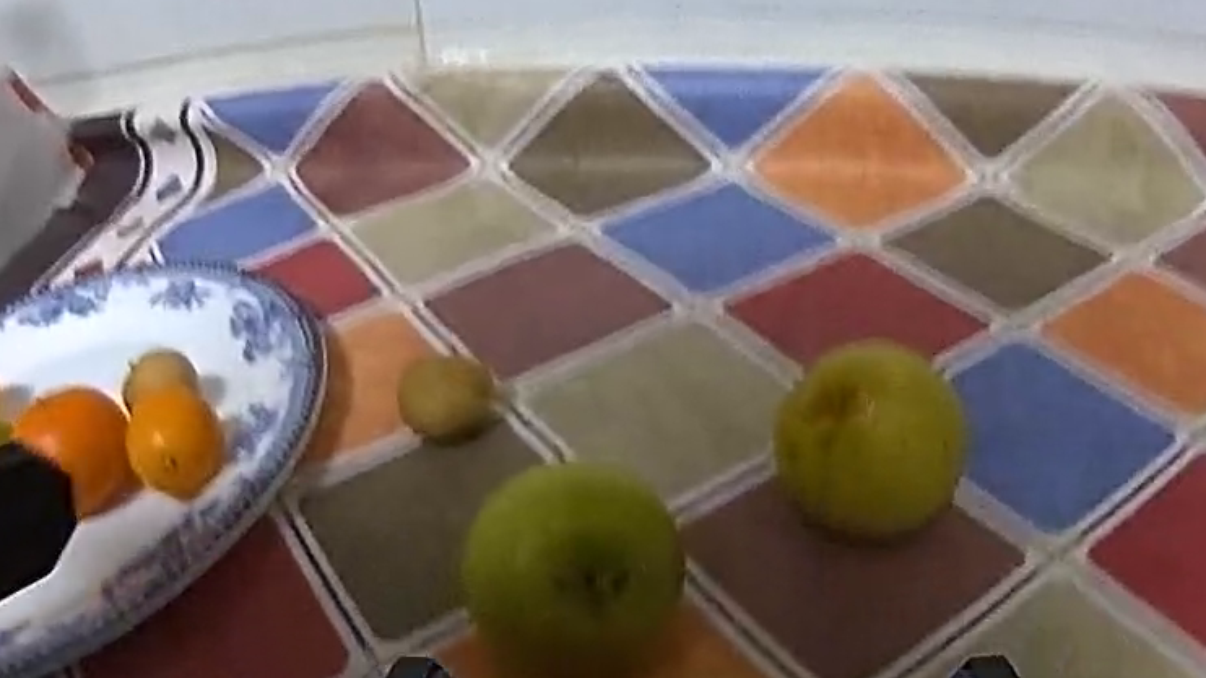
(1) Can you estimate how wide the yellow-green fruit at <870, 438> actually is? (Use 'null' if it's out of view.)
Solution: About 1.9 inches
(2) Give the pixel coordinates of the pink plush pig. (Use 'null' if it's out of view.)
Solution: null
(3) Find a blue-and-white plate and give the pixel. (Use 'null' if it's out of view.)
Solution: <273, 329>
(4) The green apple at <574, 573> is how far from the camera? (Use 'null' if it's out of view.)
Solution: About 8.0 inches
